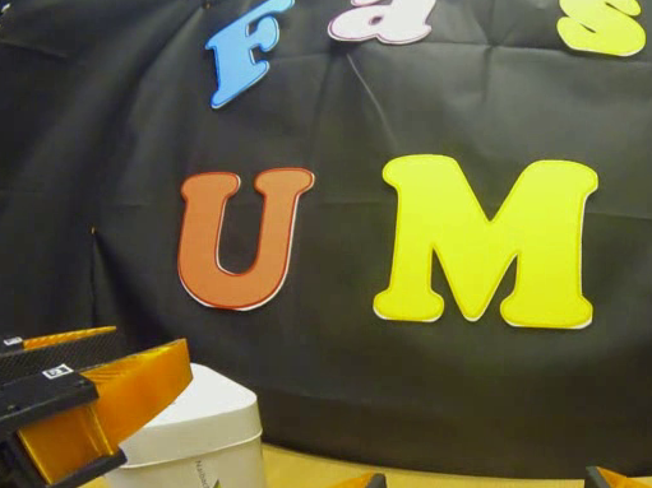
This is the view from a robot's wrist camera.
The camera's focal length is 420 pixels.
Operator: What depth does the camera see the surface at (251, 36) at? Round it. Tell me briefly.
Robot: The depth at the surface at (251, 36) is 98 cm.
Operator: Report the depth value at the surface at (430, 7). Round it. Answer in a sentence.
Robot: The distance between the camera and the surface at (430, 7) comes out to 80 cm.
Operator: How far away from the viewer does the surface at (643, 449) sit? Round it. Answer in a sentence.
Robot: The surface at (643, 449) has a depth from the camera of 48 cm.
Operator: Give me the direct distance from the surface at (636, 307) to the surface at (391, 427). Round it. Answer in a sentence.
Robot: In the real scene, the surface at (636, 307) and the surface at (391, 427) are separated by 50 cm, point to point.
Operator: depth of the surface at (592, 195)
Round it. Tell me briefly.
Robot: The surface at (592, 195) is at a depth of 57 cm.
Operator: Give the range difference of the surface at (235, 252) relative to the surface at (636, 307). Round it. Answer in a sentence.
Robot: The additional distance from the camera to the surface at (235, 252), beyond the surface at (636, 307), is 35 cm.
